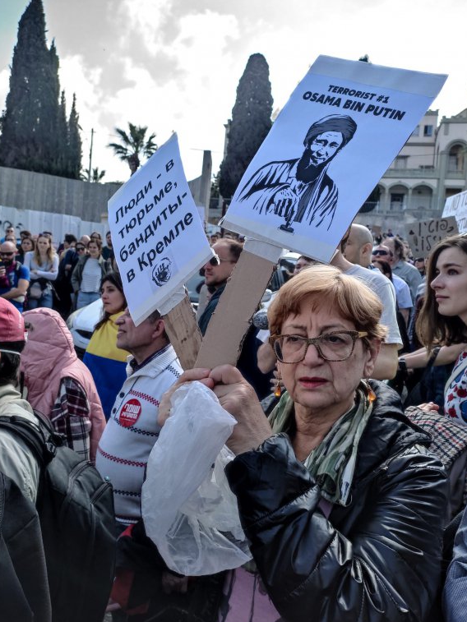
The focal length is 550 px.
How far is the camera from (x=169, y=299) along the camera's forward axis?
1.59 metres

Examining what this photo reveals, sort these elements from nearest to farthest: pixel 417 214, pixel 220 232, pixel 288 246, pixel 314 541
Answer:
pixel 314 541, pixel 288 246, pixel 220 232, pixel 417 214

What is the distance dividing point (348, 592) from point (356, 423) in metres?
0.41

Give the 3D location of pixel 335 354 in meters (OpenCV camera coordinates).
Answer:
(0.27, 0.11, 1.45)

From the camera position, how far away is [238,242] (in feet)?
14.2

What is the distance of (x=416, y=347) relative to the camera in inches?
217

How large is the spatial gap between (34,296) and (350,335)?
28.5ft

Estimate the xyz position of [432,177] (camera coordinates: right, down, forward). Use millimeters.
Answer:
(20954, -14000, 58052)

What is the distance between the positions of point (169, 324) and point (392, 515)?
75cm

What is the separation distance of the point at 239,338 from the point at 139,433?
123cm

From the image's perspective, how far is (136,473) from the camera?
241 cm

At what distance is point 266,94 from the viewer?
142 ft

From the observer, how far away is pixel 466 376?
7.19 feet

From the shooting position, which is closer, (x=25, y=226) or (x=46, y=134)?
(x=25, y=226)

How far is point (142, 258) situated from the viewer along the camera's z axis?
1.68m

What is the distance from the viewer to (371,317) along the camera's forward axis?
1501mm

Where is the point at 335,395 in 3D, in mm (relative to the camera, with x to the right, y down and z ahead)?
(264, 220, 1441)

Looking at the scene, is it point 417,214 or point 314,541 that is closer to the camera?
point 314,541

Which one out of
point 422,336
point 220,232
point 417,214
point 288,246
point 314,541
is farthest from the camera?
point 417,214

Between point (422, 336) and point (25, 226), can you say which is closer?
point (422, 336)

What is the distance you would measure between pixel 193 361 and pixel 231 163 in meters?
45.2

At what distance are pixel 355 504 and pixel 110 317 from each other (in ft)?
8.66

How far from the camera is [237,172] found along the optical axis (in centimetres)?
4463
